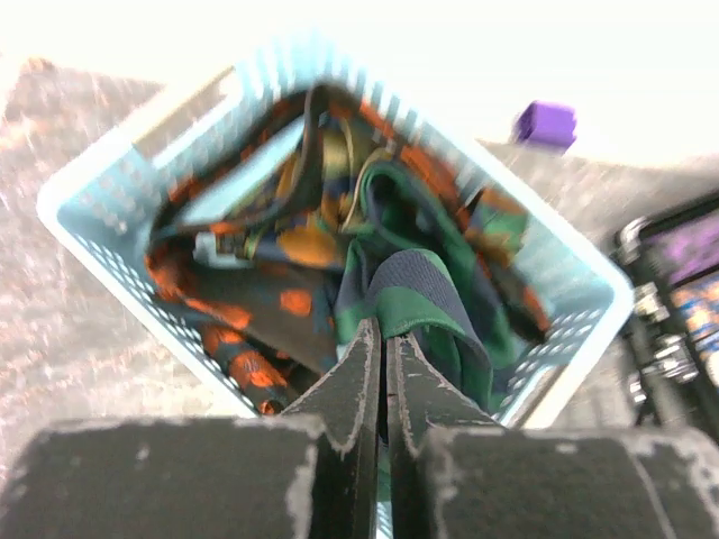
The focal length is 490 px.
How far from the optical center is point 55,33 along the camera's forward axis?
404 millimetres

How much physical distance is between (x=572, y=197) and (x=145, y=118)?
1.050 ft

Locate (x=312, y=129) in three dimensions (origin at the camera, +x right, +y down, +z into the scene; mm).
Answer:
(-29, -89, 310)

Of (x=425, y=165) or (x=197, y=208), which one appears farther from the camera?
(x=197, y=208)

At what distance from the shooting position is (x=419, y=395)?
88 mm

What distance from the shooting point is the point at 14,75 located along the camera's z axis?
39.7cm

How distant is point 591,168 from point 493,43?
0.139m

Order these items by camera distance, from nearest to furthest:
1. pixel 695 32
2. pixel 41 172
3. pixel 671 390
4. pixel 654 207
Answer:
pixel 695 32 < pixel 671 390 < pixel 41 172 < pixel 654 207

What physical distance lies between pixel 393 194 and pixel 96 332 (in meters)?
0.225

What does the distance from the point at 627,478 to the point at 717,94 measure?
0.443 meters

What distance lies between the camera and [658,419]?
1.121ft

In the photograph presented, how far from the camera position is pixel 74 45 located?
0.405 metres

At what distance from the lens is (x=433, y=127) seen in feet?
1.003

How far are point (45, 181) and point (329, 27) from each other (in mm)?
234

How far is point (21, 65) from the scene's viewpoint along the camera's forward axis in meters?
0.397

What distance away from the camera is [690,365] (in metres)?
0.328

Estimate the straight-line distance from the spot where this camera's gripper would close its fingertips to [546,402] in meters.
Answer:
0.166

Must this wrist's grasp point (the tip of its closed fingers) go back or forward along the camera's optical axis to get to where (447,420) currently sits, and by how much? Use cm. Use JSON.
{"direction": "back", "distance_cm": 7.2}

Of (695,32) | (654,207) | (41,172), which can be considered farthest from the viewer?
(654,207)

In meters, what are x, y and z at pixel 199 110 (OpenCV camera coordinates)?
(-0.101, -0.101, 0.316)

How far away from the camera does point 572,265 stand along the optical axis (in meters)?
0.307

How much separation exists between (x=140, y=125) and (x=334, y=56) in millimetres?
127

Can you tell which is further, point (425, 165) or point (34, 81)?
point (34, 81)

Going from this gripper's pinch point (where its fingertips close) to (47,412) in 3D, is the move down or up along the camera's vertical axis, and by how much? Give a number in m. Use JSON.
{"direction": "down", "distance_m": 0.075}

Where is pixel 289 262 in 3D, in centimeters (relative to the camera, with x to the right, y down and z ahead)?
(-4.5, -0.5, 32.2)

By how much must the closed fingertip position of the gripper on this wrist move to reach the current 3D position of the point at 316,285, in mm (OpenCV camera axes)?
(-36, -9, 169)

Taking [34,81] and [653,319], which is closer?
[653,319]
